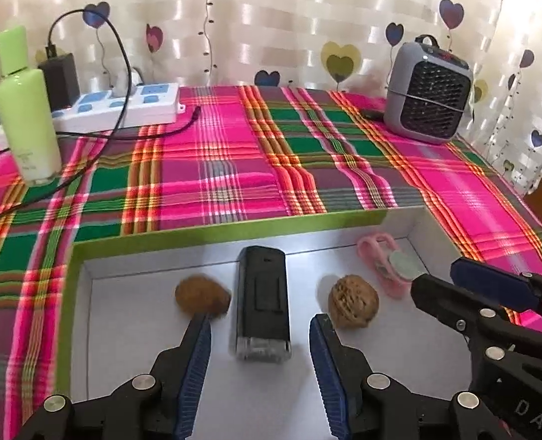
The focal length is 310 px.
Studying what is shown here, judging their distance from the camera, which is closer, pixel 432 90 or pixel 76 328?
pixel 76 328

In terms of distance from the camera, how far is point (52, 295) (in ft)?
0.52

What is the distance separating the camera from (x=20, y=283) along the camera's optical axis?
15.9 centimetres

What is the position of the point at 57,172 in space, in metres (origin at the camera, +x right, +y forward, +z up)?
(-0.206, 0.244, 0.050)

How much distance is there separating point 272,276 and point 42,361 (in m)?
0.15

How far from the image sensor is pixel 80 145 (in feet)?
0.94

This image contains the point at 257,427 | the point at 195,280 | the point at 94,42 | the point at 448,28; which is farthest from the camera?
the point at 448,28

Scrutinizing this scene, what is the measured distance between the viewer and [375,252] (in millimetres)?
194

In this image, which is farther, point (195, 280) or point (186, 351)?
point (195, 280)

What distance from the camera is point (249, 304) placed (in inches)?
6.04

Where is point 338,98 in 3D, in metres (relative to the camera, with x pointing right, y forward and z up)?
(0.107, 0.450, 0.193)

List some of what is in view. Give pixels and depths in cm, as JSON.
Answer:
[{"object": "pink clip holder", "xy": [384, 263], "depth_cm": 18.7}, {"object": "green bottle", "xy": [28, 116], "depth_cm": 19.0}, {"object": "grey fan heater", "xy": [429, 101], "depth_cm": 33.3}]

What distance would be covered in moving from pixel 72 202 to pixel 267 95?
302 millimetres

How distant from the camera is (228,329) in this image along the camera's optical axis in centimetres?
16.2

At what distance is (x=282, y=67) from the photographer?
0.46 metres

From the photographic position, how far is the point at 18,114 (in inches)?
7.12

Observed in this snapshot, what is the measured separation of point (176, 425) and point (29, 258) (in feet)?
0.64

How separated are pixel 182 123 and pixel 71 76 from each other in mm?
162
